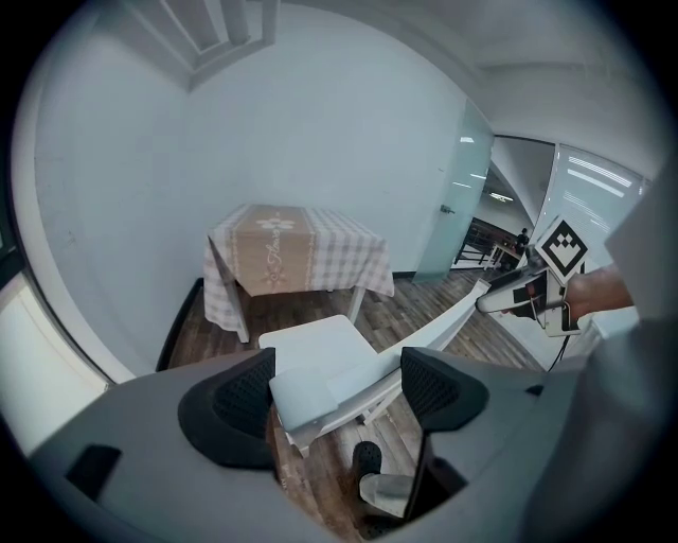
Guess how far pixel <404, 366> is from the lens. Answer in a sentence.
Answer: The distance from the camera to pixel <404, 366> is 84 mm.
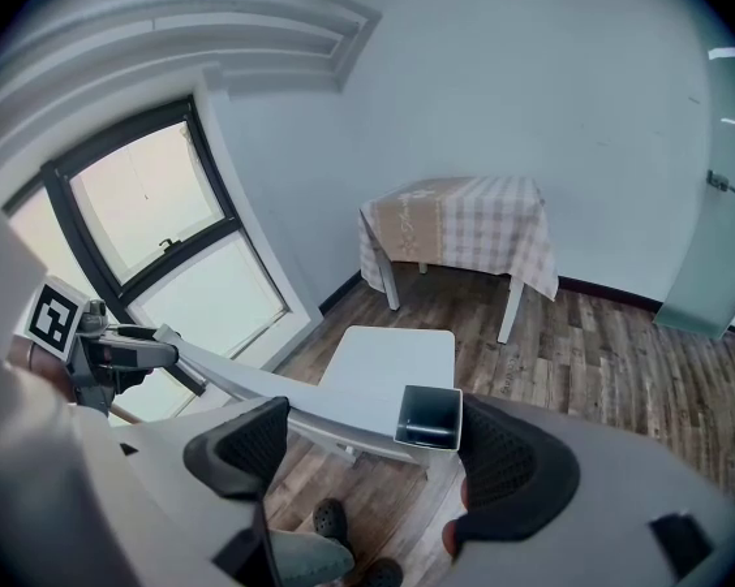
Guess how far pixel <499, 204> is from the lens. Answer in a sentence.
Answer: The distance from the camera to pixel <499, 204> is 574 mm.
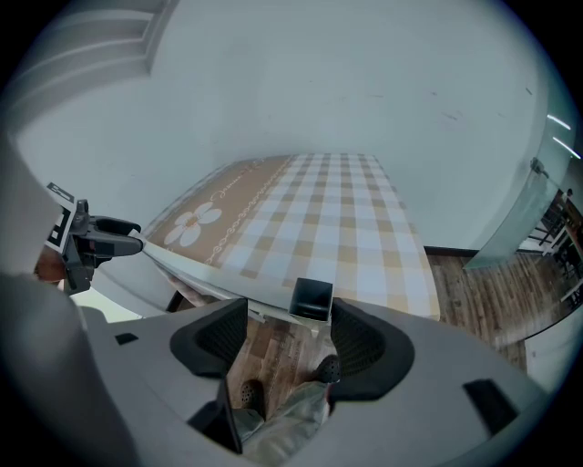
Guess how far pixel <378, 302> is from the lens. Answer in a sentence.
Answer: The distance from the camera to pixel <378, 302> is 146 mm.
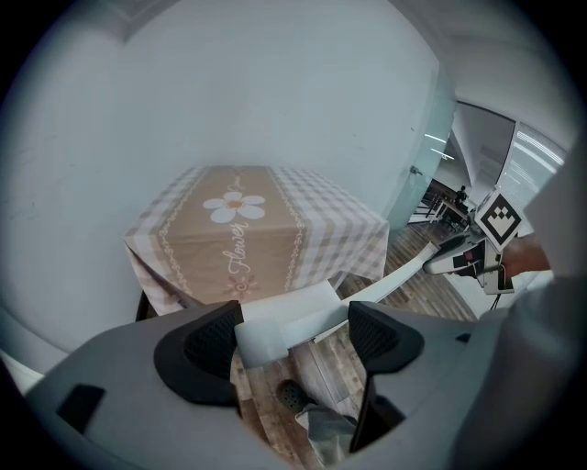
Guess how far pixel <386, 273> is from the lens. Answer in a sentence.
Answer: The distance from the camera to pixel <386, 273> is 1302 mm.
